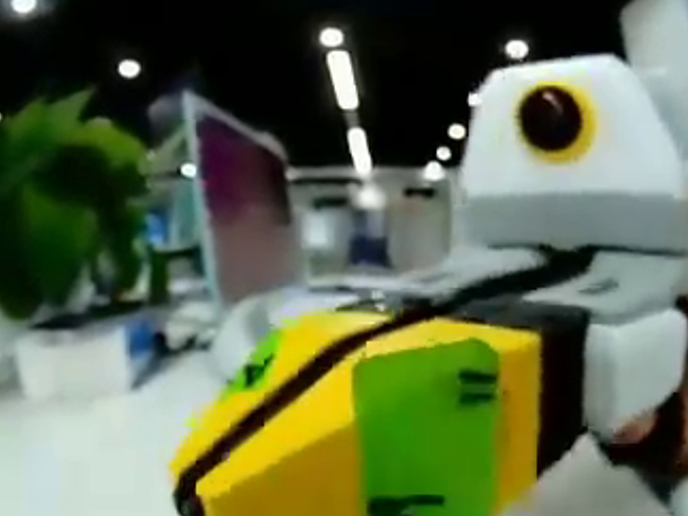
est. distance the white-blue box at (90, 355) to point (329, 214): 5564 mm
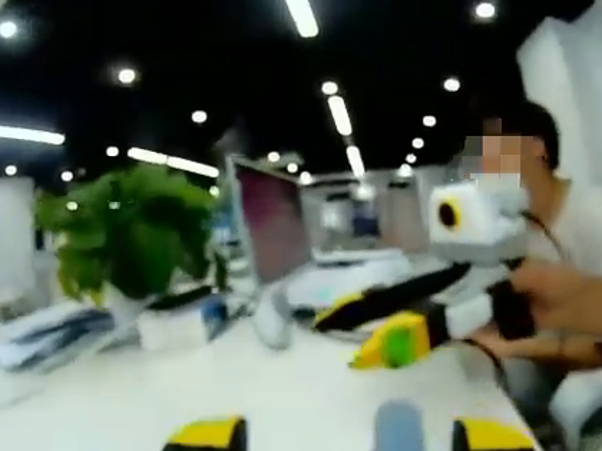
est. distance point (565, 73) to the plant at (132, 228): 2709 mm
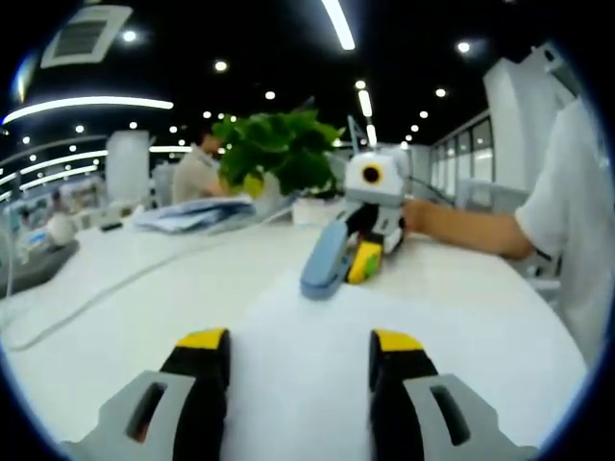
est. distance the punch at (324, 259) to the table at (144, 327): 157 mm
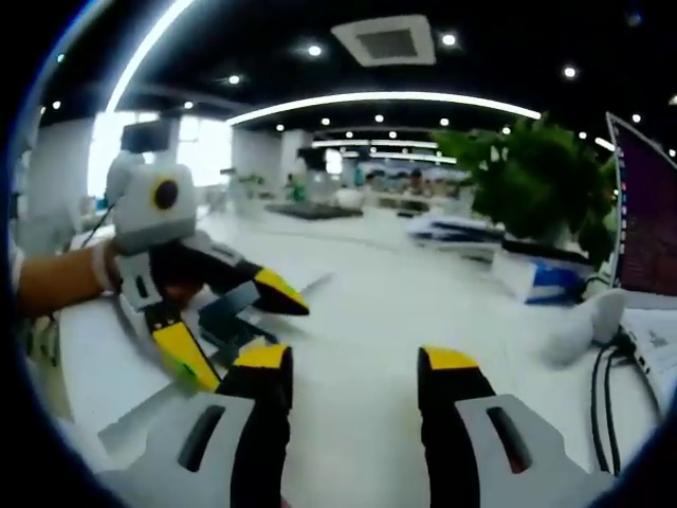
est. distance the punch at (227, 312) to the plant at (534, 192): 331 mm
